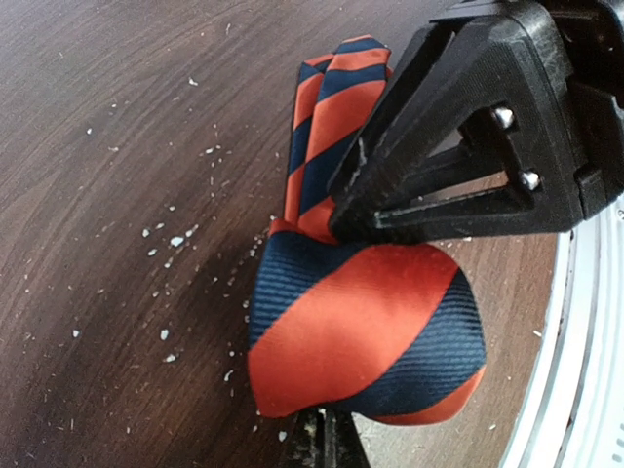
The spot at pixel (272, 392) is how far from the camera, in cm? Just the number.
7.1

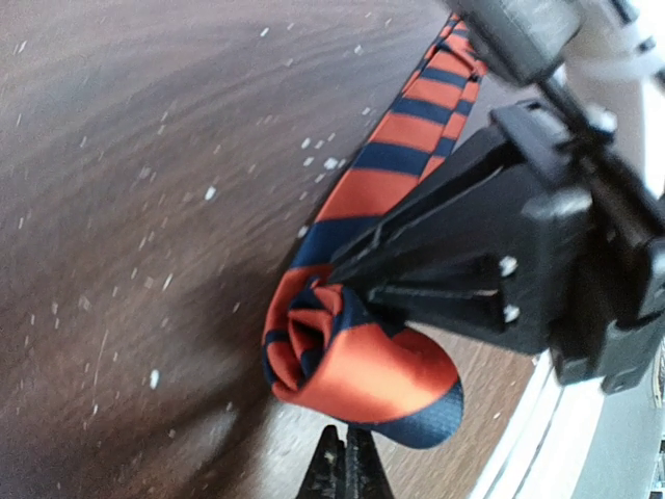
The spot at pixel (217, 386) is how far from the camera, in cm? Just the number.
11.2

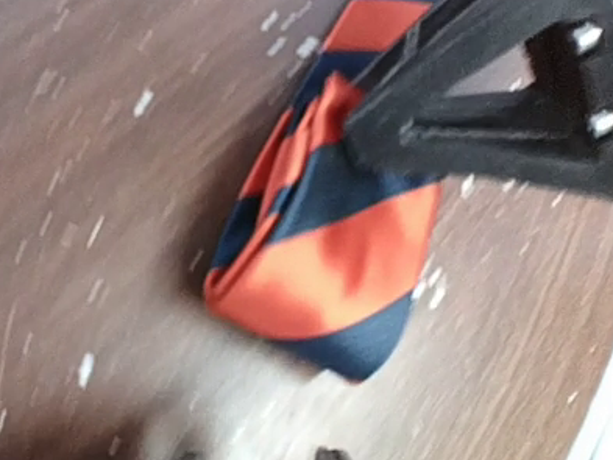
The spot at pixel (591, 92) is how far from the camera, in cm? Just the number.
10.4

